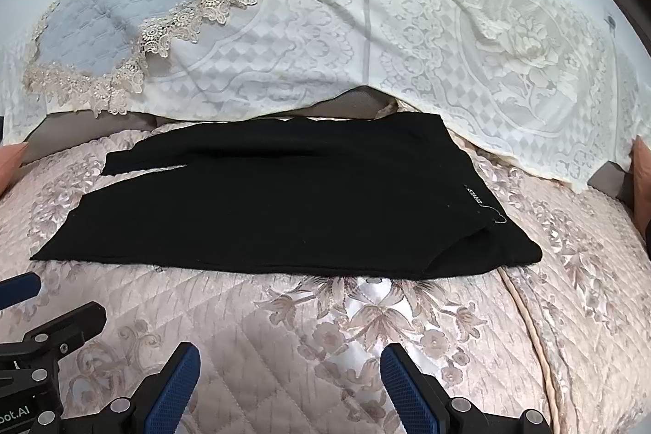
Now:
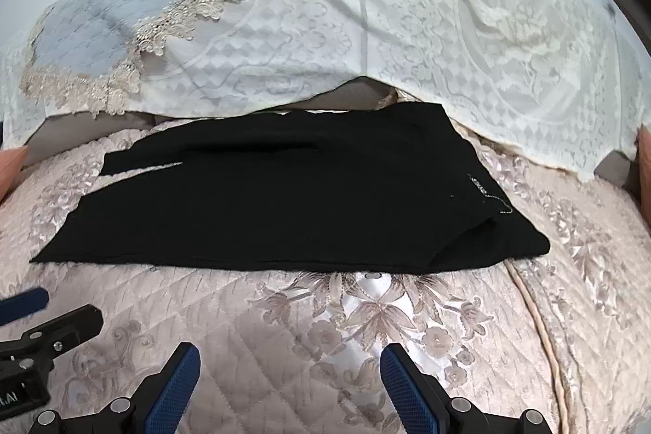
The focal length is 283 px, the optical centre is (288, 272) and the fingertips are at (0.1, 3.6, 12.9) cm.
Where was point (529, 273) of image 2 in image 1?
[522, 280]
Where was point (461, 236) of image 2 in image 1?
[457, 243]
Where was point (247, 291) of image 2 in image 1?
[253, 293]
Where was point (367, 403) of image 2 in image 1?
[369, 400]
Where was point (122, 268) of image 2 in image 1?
[127, 268]
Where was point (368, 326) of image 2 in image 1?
[369, 328]
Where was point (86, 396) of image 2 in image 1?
[91, 395]
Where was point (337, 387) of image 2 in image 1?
[341, 385]
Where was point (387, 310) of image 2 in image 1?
[387, 313]
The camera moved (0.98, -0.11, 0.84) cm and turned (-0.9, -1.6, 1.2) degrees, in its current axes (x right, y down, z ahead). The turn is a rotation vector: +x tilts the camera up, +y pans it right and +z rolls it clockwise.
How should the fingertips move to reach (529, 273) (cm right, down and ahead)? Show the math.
Same point in image 1: (522, 280)
Lens distortion: too large to triangulate
Estimated depth ≈ 19.2 cm
Right of the camera ≈ 22.5 cm
Down from the camera ≈ 0.1 cm
Offset = (right, down, depth) - fingertips = (22.5, 0.1, 19.2) - (0.1, 3.6, 12.9) = (22.4, -3.5, 6.3) cm
Between the fingers? no
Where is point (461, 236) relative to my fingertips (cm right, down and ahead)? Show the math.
Same point in image 1: (457, 243)
Lens distortion: too large to triangulate
Estimated depth ≈ 21.3 cm
Right of the camera ≈ 15.2 cm
Down from the camera ≈ -3.2 cm
Offset = (right, down, depth) - fingertips = (15.2, -3.2, 21.3) - (0.1, 3.6, 12.9) = (15.1, -6.8, 8.4) cm
Between the fingers? no
